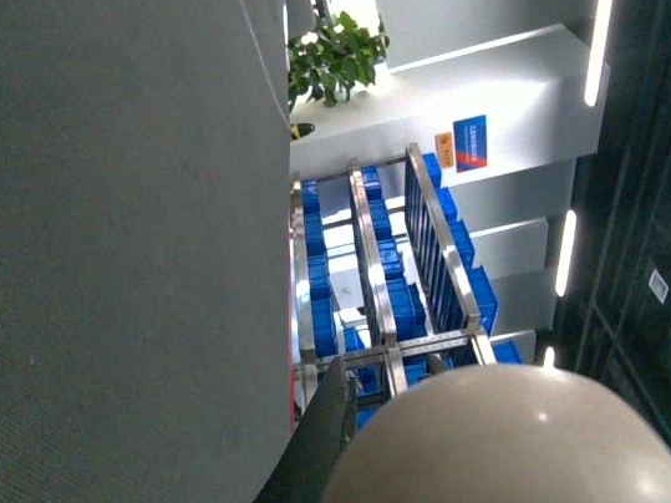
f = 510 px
Estimate, in the real 3D scene, the distance from point (171, 452) to point (159, 120).
30 centimeters

How much distance separates the camera from point (159, 120)?
48 centimeters

Which of point (86, 498) or point (634, 465) is the shorter distance from the camera?
Point (634, 465)

camera to point (171, 452) distance pls
35 centimeters

distance from camera to point (62, 360)?
26 centimeters

What is the depth value of point (14, 470)?
22 centimeters

Along the viewing direction, how far away is point (589, 492)?
7 centimeters

